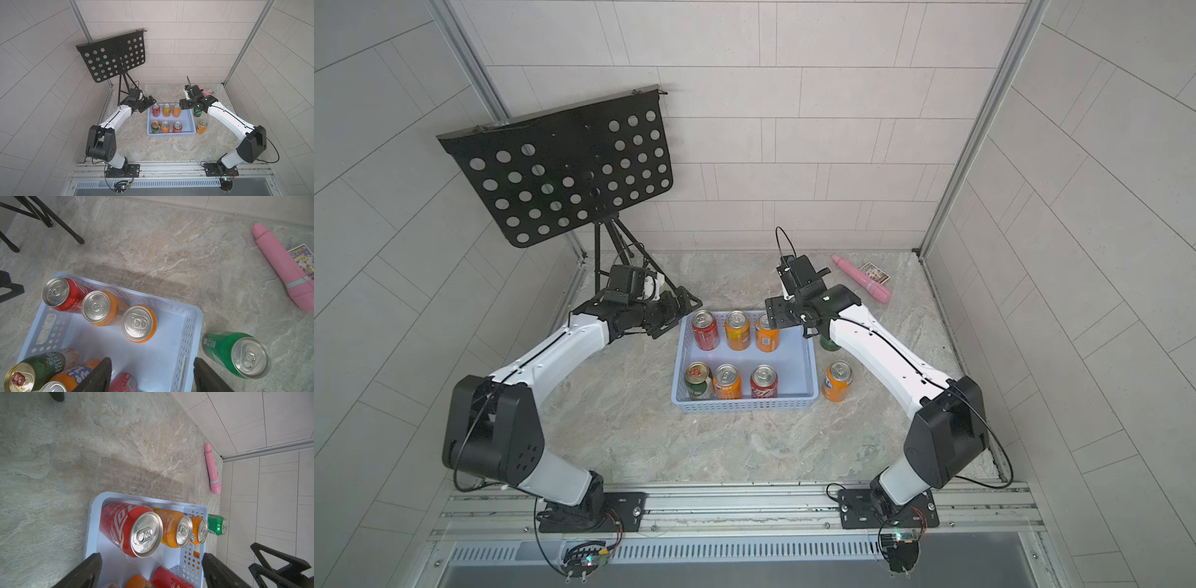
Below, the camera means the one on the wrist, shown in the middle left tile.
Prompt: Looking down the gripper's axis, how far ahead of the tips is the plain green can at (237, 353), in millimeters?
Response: About 54 millimeters along the axis.

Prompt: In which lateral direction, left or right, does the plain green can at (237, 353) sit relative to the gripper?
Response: Right for the plain green can at (237, 353).

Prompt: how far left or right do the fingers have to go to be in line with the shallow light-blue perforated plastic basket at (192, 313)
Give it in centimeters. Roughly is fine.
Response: Estimate: 8 centimeters right.

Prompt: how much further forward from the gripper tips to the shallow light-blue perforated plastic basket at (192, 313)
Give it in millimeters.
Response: Approximately 135 millimeters.

